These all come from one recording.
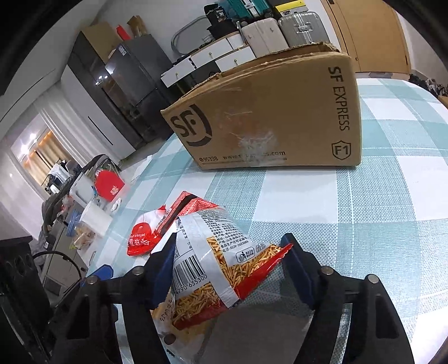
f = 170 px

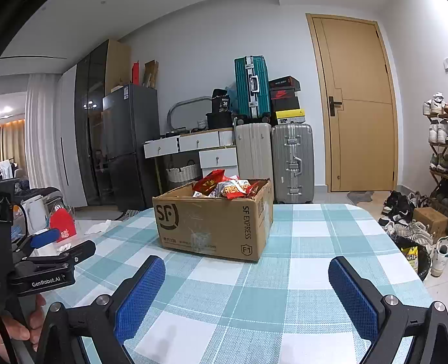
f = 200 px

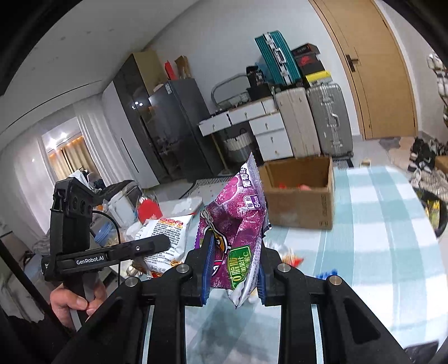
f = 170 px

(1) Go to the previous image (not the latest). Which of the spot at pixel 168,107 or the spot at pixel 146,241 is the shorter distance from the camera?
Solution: the spot at pixel 146,241
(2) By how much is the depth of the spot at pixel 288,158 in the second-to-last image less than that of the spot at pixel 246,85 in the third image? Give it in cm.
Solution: 29.7 cm
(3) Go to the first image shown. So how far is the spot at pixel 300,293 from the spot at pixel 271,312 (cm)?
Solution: 4.8 cm
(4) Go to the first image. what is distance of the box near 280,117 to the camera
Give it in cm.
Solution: 13.9 cm
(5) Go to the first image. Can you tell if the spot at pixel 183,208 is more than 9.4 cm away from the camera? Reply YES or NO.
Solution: YES
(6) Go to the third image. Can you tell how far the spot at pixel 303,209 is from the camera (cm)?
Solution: 35.9 cm
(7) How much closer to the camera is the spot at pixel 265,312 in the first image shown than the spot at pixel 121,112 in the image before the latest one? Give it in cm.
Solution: 210.6 cm
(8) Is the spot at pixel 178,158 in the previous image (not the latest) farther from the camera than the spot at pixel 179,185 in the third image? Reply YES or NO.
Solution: NO
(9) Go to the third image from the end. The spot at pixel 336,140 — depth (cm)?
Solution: 12.9 cm
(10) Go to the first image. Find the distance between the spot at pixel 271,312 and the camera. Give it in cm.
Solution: 10.5 cm
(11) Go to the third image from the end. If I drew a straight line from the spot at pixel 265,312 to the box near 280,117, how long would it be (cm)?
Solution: 16.3 cm
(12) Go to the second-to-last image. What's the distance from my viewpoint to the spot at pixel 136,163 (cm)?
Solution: 228.0 cm
